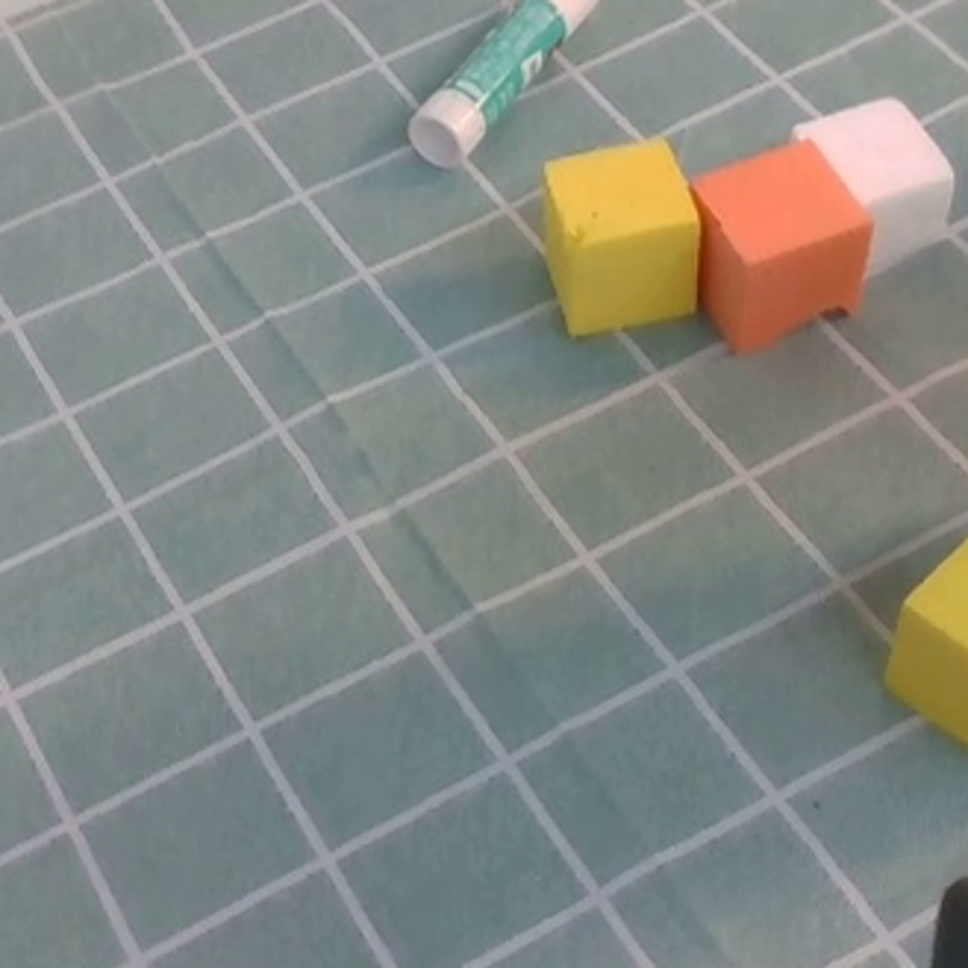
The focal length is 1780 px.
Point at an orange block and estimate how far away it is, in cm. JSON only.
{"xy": [784, 228], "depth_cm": 45.6}
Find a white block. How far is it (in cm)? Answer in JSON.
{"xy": [875, 145], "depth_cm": 48.0}
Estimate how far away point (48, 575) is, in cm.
45.9
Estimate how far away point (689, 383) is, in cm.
47.5
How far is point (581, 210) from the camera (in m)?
0.468
